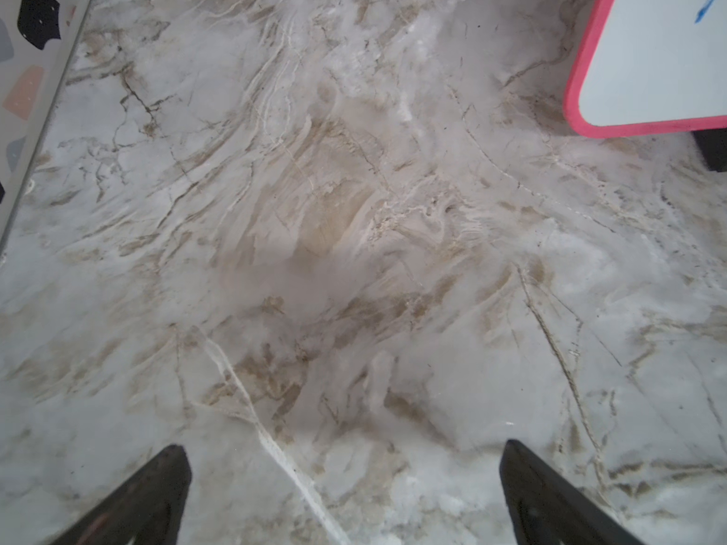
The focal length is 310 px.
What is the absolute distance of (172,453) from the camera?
8.4cm

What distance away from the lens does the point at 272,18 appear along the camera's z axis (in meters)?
0.249

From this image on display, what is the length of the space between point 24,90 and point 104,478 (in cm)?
30.1

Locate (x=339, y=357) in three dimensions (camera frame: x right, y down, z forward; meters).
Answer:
(-0.014, 0.044, 0.175)

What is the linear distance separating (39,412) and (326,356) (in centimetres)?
16.7

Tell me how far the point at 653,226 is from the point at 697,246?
2.3 cm

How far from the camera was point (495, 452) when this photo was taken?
16.0 centimetres

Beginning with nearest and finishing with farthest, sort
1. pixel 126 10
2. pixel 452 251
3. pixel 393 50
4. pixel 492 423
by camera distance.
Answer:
pixel 492 423, pixel 452 251, pixel 393 50, pixel 126 10

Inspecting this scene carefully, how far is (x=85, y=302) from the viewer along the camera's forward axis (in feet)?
0.606

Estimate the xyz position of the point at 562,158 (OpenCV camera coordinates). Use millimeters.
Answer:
(124, -67, 208)

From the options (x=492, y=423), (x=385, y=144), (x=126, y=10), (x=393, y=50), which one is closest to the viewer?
(x=492, y=423)

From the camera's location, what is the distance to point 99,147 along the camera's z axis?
0.219m

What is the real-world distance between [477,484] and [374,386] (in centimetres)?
6.5

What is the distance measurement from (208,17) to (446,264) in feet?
0.870

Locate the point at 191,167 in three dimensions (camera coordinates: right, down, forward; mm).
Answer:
(-119, -68, 211)

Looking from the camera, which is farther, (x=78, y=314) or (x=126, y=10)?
(x=126, y=10)

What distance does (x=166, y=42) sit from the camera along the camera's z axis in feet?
0.808

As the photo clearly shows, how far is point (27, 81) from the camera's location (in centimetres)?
25.1

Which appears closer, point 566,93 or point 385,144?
point 566,93

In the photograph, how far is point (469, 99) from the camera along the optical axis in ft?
0.729

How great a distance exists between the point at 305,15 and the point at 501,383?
11.11 inches

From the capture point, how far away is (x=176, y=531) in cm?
8.3

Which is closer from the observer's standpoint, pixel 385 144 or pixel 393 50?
pixel 385 144
